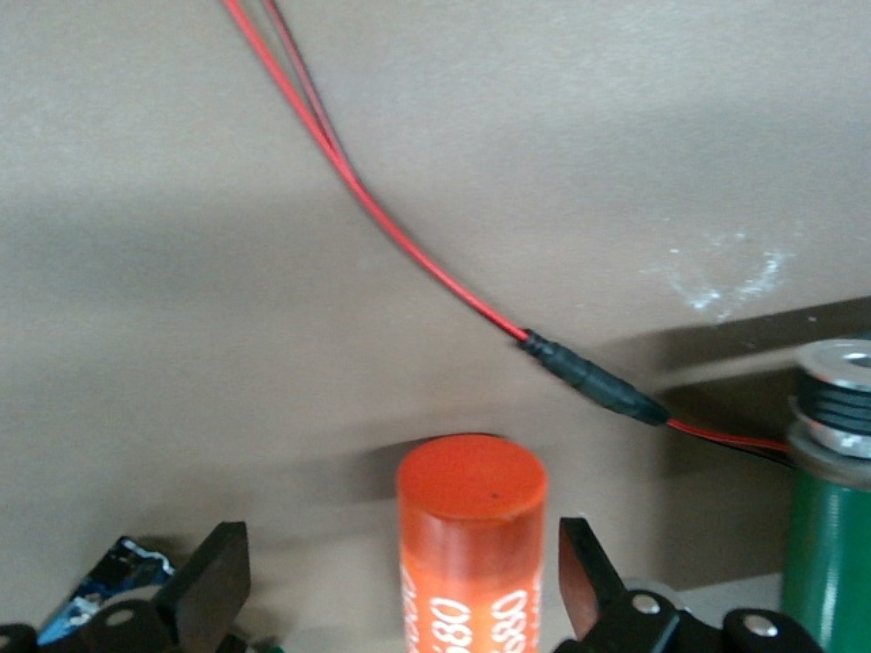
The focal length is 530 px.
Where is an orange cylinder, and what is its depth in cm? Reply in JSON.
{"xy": [472, 489], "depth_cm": 15.6}
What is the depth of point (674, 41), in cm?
14.9
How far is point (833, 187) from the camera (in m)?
0.166
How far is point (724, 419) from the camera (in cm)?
18.9
